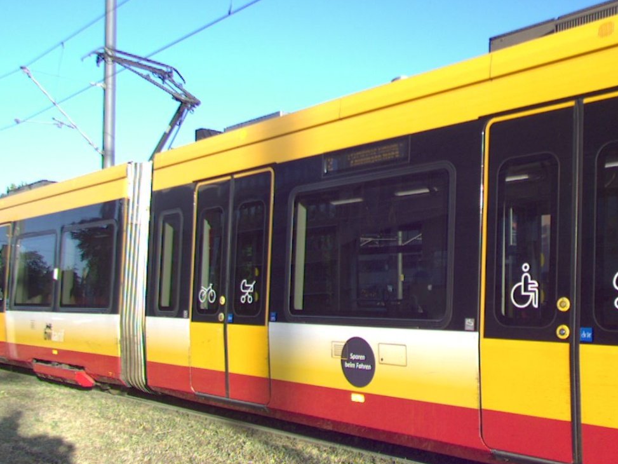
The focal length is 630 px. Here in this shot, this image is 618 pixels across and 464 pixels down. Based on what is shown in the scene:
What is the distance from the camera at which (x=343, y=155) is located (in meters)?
5.85

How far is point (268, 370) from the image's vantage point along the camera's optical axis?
6.29m

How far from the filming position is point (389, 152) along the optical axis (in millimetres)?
5417

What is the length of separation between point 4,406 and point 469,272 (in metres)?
6.84

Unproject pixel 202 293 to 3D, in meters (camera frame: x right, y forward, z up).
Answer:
(-1.16, 7.37, -0.68)

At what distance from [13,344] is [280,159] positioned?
25.2 ft

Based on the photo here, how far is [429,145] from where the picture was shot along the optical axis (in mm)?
5055

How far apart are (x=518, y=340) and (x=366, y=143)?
2274mm

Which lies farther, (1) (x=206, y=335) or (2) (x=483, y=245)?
(1) (x=206, y=335)

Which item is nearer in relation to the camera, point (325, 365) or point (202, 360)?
point (325, 365)

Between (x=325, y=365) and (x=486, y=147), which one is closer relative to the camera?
(x=486, y=147)

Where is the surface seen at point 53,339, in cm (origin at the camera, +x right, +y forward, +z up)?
(-391, 1060, -166)

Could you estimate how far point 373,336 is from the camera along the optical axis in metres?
5.22

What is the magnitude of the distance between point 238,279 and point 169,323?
1.44 meters

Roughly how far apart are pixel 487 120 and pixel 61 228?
799cm

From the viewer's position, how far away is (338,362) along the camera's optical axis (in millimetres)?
5557

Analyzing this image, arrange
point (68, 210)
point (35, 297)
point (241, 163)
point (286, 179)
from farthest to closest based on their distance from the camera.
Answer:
point (35, 297) > point (68, 210) > point (241, 163) > point (286, 179)

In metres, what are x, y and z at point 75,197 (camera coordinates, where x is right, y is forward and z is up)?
(-3.46, 10.39, 0.47)

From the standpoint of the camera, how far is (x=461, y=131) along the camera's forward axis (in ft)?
14.9

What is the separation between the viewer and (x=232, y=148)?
23.7 ft

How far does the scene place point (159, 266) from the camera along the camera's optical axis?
27.6 feet

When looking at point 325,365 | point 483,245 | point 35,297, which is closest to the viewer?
point 483,245

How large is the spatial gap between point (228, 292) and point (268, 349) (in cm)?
106
